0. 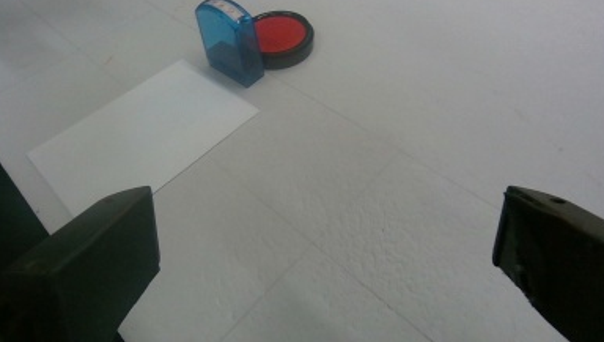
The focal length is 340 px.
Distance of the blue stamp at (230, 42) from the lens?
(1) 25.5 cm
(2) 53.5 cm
1
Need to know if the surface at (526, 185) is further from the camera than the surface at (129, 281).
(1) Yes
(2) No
1
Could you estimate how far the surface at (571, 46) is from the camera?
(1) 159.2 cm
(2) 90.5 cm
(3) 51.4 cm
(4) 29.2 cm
4
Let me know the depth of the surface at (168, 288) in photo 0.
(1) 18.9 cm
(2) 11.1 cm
1
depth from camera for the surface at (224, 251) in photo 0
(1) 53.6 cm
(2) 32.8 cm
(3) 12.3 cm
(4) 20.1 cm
4
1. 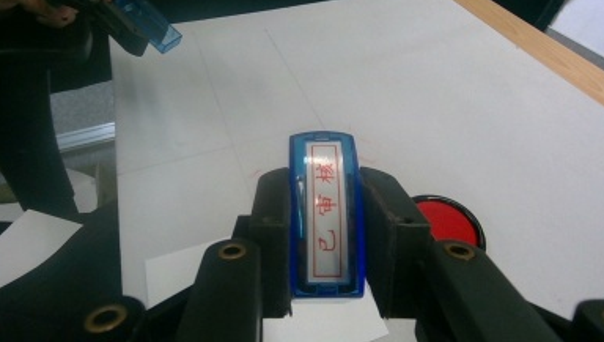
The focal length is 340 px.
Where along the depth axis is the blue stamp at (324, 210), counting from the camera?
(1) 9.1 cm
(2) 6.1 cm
1
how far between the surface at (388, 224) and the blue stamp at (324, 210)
2.0 cm
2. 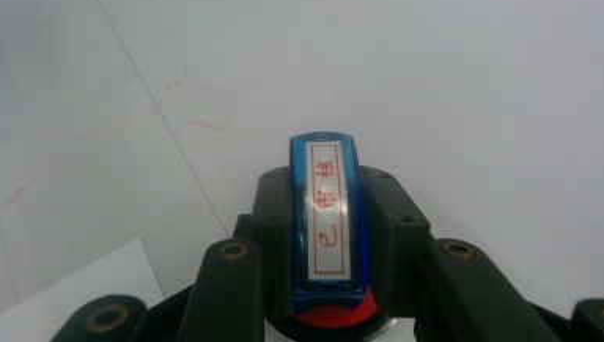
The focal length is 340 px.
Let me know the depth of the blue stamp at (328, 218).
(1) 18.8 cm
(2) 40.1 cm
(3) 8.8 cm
3
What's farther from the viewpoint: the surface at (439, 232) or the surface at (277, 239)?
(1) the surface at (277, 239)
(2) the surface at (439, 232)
2
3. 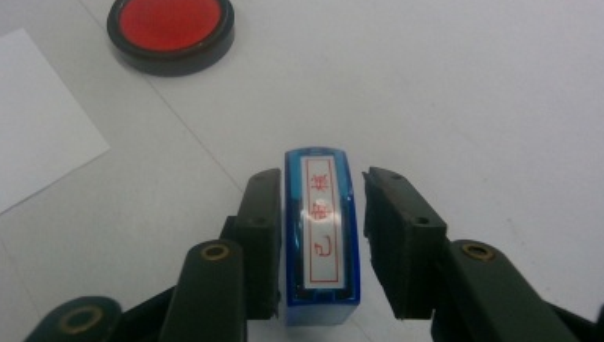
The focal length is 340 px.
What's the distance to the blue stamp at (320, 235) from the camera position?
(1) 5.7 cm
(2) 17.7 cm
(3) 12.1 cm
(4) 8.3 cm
4
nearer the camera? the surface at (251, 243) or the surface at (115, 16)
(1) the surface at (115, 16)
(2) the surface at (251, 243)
2
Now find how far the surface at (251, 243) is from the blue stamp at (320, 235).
1.8 cm
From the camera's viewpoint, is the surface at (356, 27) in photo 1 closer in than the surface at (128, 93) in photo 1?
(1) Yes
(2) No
2
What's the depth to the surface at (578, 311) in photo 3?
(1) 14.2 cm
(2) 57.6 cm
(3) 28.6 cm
1
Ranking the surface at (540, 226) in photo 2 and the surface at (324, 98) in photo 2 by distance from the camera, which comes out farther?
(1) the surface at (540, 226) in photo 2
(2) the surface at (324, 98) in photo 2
2
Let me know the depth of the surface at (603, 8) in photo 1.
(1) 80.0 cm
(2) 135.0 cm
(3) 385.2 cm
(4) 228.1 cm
2
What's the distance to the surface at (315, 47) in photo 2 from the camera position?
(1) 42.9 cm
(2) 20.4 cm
2
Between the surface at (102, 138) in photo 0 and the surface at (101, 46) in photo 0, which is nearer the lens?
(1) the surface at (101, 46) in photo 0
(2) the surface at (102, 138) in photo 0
2
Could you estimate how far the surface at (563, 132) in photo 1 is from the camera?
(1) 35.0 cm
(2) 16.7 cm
1
